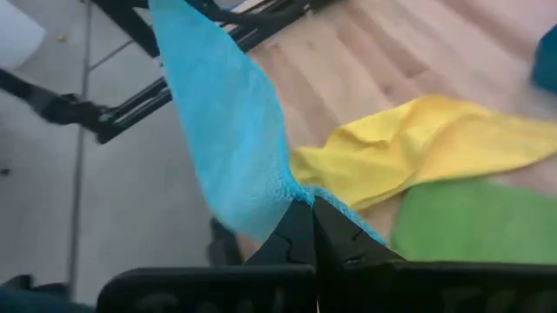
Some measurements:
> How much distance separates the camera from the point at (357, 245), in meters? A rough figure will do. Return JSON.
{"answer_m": 0.07}
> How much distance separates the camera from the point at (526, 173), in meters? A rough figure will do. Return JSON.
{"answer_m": 0.34}
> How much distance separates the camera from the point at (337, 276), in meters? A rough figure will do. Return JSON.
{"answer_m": 0.07}
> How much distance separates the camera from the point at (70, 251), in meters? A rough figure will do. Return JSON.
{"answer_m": 1.77}
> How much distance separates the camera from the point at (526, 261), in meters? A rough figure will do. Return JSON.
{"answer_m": 0.30}
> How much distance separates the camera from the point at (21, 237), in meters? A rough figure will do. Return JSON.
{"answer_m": 2.04}
